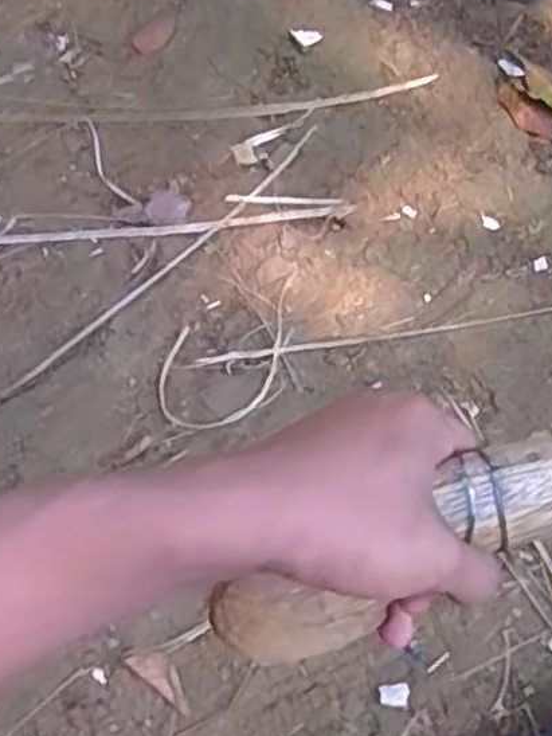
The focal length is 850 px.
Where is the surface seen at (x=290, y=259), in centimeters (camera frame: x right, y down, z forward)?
(1.4, -10.2, 79.4)

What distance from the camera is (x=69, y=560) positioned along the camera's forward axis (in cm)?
28.2

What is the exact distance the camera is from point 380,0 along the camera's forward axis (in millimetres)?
952

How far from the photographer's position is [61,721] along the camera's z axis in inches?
25.18

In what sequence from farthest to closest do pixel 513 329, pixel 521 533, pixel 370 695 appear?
pixel 513 329 > pixel 370 695 > pixel 521 533

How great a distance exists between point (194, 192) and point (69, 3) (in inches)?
11.44

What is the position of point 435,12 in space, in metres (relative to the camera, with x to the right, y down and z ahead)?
(0.189, -0.421, 0.957)

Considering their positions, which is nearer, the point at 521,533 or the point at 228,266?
the point at 521,533

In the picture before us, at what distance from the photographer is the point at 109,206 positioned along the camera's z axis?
0.821 m

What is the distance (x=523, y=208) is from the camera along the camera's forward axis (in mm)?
820

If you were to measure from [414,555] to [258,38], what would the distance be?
74.2 centimetres

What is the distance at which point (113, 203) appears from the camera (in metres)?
0.822

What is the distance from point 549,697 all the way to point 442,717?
8.0cm

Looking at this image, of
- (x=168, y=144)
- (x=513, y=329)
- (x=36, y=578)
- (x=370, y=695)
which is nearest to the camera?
(x=36, y=578)

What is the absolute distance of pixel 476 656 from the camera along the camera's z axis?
2.151 feet

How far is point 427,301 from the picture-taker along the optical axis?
2.553 ft

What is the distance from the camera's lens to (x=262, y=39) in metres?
0.903

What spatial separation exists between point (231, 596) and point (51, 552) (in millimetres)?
87

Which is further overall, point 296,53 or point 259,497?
point 296,53

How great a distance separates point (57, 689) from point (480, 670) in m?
0.303

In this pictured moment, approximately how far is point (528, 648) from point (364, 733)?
136 mm

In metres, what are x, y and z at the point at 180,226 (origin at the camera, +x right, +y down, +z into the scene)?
(-0.092, -0.137, 0.813)

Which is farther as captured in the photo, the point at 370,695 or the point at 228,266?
the point at 228,266
